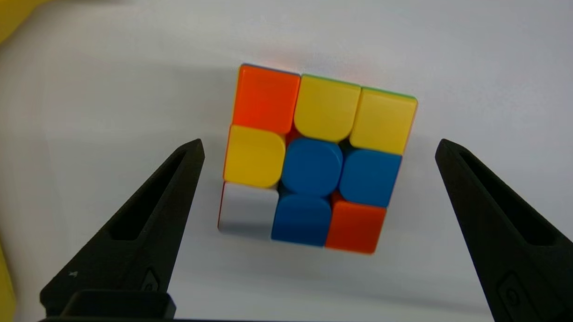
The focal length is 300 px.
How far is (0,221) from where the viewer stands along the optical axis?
0.583 ft

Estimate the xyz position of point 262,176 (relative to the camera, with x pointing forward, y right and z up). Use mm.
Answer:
(112, -9, -6)

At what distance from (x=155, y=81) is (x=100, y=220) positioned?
9.0cm

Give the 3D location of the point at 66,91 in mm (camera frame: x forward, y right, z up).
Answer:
(167, -122, 39)

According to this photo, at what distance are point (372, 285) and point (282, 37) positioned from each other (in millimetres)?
167

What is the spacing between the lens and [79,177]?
0.18m

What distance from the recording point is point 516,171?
190 millimetres

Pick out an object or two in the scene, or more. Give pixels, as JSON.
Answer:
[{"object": "cube", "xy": [313, 160]}]

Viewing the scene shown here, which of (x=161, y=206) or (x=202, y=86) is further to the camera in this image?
(x=202, y=86)

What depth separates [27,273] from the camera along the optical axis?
186 mm

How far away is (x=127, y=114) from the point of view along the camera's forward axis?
0.17 meters

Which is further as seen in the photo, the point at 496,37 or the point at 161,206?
the point at 496,37

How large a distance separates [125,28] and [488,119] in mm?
217

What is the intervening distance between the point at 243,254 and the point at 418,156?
0.12 meters

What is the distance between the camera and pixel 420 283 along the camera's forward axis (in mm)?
201

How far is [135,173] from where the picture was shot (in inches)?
7.00

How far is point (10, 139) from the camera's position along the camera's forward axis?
167 mm

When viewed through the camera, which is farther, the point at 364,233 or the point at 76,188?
the point at 76,188
